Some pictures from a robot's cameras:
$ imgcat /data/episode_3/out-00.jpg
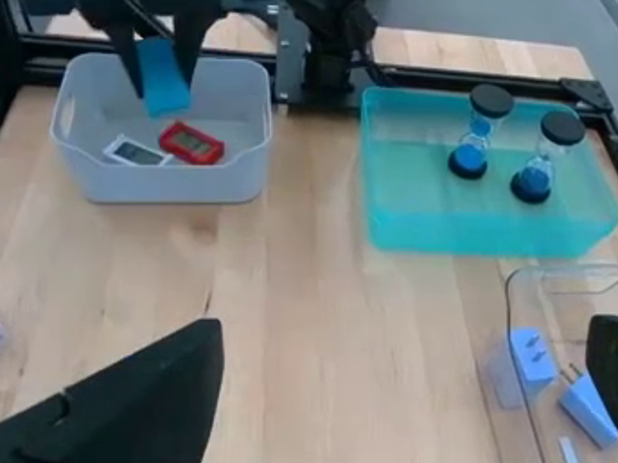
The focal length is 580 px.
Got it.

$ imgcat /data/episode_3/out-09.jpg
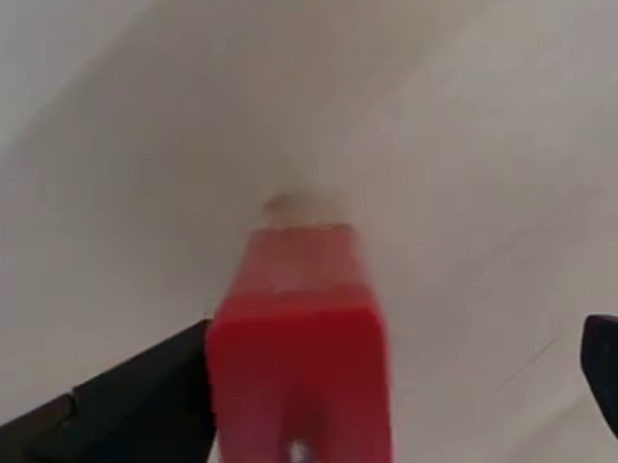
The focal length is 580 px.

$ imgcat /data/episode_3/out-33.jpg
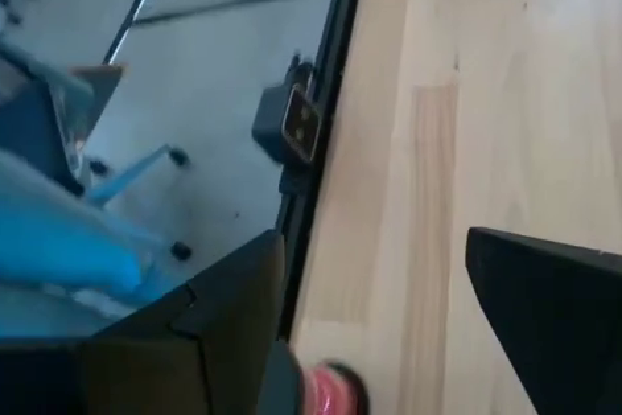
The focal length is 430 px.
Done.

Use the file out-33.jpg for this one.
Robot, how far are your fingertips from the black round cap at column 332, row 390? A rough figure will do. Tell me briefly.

Estimated at 144 millimetres.

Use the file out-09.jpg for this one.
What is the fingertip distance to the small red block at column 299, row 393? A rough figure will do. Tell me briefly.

About 33 millimetres.

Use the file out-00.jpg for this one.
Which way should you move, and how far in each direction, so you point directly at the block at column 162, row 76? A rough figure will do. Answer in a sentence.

That's 171 millimetres to the left and 16 millimetres up.

